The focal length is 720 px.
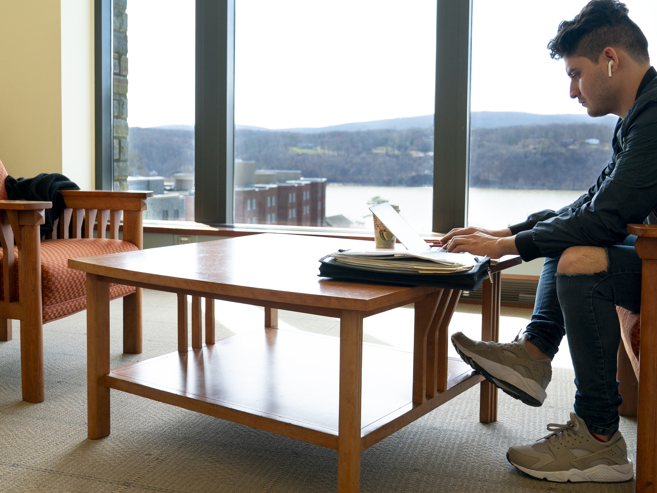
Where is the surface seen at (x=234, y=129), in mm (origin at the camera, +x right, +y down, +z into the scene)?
(-590, -735, 4427)

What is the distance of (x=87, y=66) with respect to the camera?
4.51m

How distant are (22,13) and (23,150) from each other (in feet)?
2.81

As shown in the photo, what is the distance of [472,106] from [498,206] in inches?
22.4

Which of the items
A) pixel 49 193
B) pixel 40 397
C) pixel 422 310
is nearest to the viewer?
pixel 422 310

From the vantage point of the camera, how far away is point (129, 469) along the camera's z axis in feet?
5.80

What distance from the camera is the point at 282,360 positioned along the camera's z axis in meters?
2.15

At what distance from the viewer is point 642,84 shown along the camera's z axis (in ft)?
6.03

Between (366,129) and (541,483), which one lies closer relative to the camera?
(541,483)

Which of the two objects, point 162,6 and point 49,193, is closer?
point 49,193

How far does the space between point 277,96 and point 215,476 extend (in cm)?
299

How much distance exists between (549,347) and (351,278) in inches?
25.2

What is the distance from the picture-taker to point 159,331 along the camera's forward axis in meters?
3.20

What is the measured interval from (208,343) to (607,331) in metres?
1.36

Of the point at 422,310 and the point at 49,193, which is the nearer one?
the point at 422,310

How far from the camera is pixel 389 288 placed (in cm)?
160

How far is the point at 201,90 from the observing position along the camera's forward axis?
4333 millimetres

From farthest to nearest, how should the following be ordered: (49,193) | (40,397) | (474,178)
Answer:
1. (474,178)
2. (49,193)
3. (40,397)

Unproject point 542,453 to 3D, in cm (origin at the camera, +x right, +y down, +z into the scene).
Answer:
(52, 50, 181)

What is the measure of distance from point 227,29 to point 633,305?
3.23m

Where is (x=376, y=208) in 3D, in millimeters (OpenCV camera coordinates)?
(135, -109, 2023)

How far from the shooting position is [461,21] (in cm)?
385

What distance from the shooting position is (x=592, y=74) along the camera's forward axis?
186 cm
